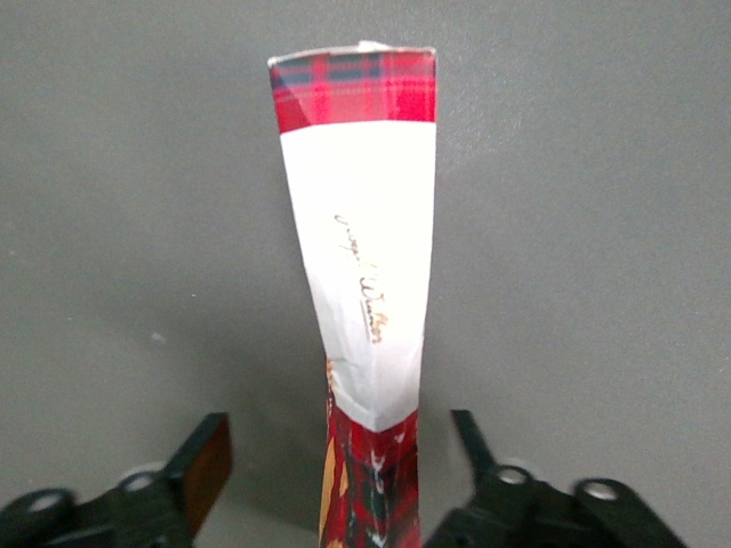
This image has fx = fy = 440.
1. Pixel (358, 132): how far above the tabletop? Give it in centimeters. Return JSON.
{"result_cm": 11}
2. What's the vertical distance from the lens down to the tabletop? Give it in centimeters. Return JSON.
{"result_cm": 21}
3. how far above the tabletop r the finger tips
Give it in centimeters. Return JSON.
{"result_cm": 6}
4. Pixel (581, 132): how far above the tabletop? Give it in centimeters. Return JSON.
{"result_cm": 0}
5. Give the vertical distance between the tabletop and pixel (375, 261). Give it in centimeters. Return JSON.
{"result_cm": 11}
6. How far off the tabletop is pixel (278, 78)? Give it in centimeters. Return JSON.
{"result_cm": 10}
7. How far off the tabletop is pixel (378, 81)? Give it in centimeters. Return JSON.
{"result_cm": 11}
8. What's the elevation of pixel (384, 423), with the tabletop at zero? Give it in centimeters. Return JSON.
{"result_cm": 11}
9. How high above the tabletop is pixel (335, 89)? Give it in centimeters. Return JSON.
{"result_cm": 11}
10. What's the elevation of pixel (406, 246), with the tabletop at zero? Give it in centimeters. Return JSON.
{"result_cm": 10}
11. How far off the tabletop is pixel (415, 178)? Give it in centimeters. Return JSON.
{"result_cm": 10}
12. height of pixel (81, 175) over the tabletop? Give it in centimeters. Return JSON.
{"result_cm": 0}
